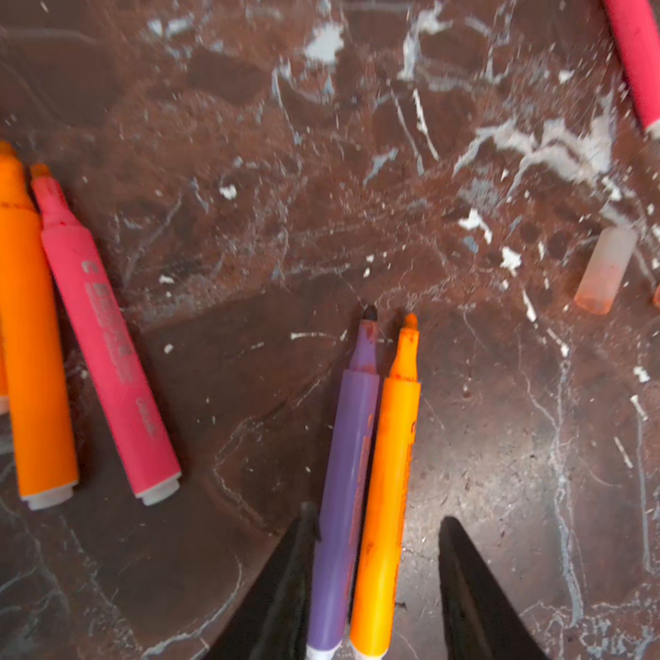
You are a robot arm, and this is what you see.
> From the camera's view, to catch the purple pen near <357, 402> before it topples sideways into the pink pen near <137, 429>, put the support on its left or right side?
Left
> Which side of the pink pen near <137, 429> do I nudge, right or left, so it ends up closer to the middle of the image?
Left
